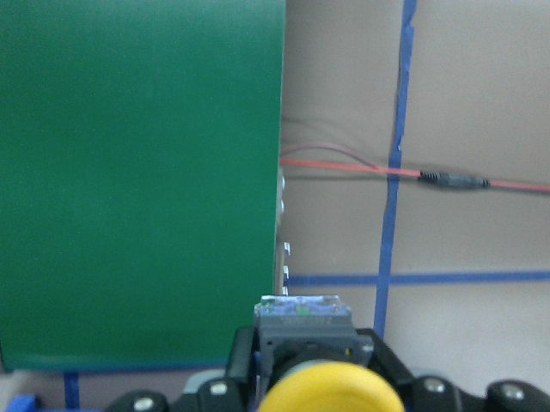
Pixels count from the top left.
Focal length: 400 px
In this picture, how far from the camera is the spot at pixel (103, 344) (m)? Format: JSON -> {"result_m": 0.226}
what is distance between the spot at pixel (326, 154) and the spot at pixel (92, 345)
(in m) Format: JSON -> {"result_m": 0.195}
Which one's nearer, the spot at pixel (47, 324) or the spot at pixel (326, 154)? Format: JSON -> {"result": "spot at pixel (47, 324)"}
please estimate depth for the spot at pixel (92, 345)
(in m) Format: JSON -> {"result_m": 0.225}
